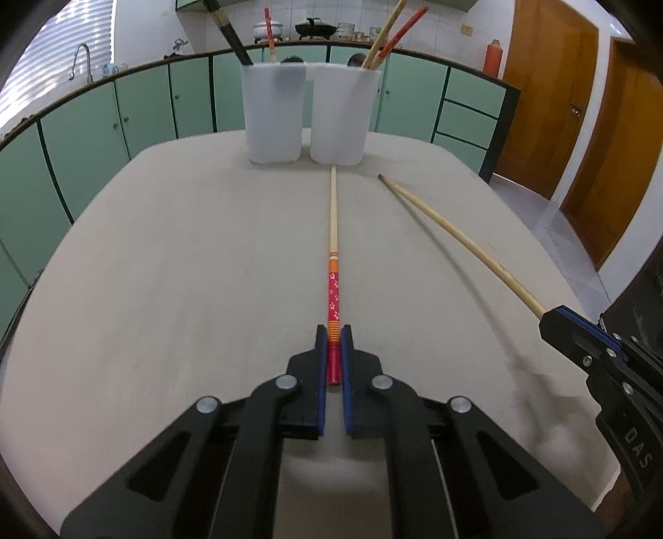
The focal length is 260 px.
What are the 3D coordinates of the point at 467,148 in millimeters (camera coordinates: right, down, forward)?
(866, -793, 1334)

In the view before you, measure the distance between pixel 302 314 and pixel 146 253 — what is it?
145mm

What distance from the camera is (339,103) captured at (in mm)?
230

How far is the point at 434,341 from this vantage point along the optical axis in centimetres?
14.0

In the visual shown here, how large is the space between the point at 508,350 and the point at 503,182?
2.219 metres

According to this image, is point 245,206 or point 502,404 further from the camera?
point 245,206

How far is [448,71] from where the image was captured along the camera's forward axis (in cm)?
102.3

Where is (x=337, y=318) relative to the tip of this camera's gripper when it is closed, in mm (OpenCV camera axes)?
(3, -9, 11)

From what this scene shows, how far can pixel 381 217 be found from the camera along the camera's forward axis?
8.72 inches

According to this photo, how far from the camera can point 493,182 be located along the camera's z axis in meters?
1.644

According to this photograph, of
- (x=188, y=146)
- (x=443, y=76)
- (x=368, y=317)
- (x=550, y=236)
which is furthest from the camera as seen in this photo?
(x=550, y=236)

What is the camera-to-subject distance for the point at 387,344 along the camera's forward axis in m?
0.138

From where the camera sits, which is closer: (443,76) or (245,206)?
(245,206)

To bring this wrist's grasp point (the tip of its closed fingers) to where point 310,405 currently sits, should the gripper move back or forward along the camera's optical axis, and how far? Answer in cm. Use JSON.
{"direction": "back", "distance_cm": 6.1}

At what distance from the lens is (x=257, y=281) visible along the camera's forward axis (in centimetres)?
16.1

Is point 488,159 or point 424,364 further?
point 488,159

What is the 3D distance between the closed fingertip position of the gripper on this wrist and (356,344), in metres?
0.015

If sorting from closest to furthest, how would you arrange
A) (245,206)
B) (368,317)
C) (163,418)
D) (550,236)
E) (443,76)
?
1. (163,418)
2. (368,317)
3. (245,206)
4. (443,76)
5. (550,236)

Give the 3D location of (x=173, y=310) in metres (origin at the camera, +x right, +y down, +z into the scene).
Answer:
(-0.102, 0.025, 0.139)

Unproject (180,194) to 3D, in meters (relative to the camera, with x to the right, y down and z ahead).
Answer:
(-0.165, -0.083, 0.230)

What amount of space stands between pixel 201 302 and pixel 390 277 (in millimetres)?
127

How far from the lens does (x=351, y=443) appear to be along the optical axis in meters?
0.099

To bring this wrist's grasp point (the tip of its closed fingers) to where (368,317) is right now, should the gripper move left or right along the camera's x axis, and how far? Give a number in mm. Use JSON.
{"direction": "right", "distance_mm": 22}

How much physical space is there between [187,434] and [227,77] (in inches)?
83.85

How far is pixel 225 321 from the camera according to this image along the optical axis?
13.9 cm

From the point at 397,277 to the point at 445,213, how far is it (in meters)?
0.116

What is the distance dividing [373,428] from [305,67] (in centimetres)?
28.7
